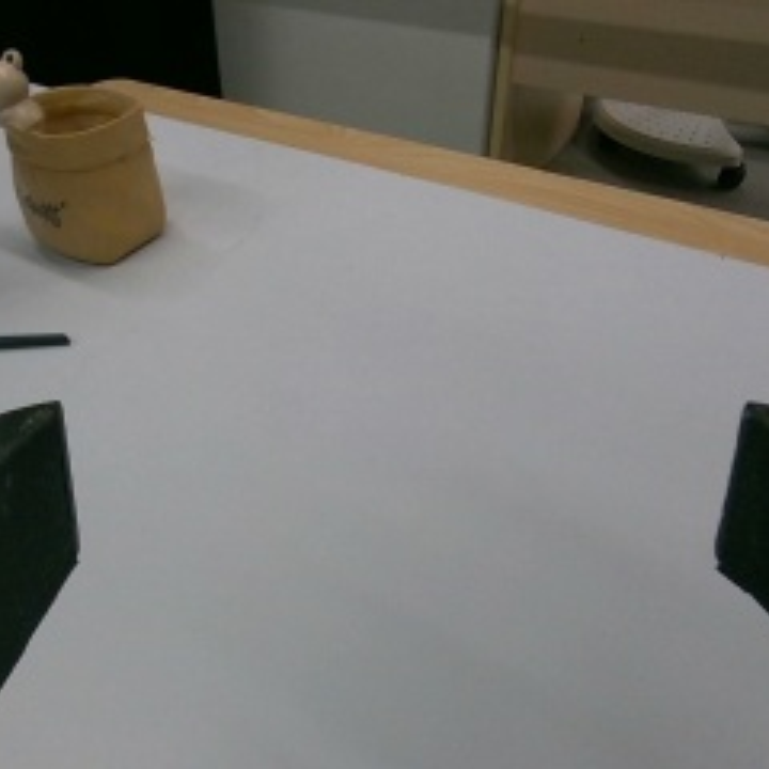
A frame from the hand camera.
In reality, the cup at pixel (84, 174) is 7 cm wide.
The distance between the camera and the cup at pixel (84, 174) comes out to 36 cm.
